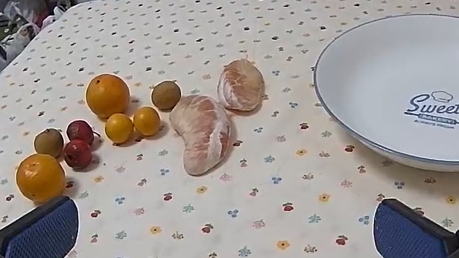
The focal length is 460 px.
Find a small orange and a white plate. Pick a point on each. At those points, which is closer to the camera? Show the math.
Small orange: at (108, 96), depth ≈ 41.3 cm
White plate: at (435, 93), depth ≈ 37.0 cm
Depths: 37.0 < 41.3
Answer: white plate
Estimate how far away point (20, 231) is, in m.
0.097
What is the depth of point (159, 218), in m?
0.316
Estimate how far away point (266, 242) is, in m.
0.285
